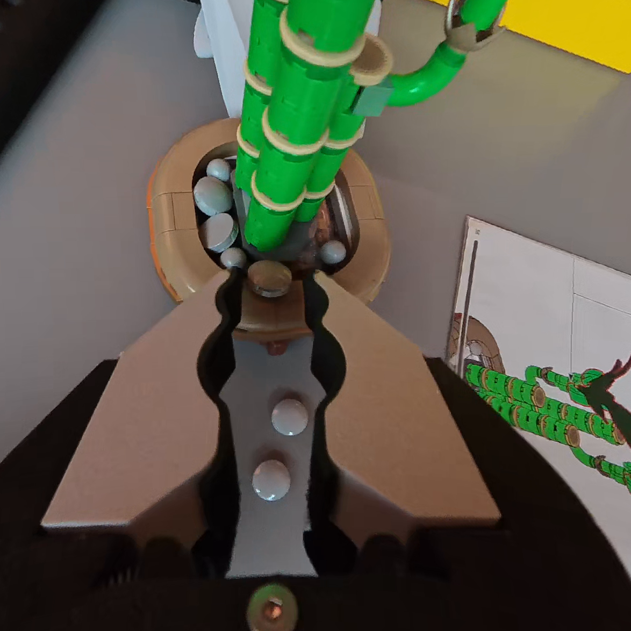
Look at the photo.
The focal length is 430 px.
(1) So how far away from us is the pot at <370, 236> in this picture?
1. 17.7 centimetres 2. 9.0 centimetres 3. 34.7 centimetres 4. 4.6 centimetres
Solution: 1
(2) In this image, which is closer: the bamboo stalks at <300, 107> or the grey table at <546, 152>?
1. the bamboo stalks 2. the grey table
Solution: 1
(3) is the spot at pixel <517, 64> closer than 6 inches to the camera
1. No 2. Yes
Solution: 1
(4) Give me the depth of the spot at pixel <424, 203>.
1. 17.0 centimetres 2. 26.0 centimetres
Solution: 2
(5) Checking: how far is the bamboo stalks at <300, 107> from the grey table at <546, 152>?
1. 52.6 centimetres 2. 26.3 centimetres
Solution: 2
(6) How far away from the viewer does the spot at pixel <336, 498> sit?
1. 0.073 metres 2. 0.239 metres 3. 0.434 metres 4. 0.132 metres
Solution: 1
